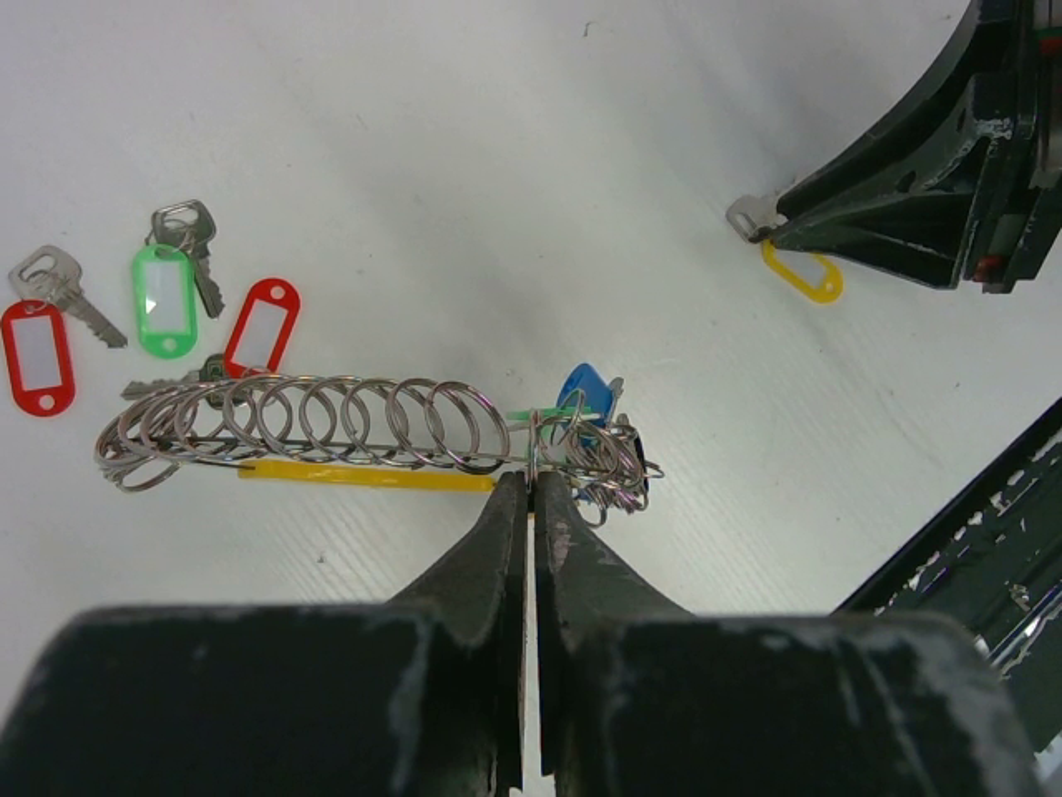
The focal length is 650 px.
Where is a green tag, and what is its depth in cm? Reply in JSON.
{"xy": [163, 278], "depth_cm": 27.1}
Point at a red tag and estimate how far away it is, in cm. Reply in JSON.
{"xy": [30, 324], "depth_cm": 26.4}
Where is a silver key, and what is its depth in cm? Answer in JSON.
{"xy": [50, 274], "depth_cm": 26.7}
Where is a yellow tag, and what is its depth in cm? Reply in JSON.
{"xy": [827, 291], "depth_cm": 33.2}
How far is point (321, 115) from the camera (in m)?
0.29
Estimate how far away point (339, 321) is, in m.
0.29
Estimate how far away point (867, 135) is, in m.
0.27
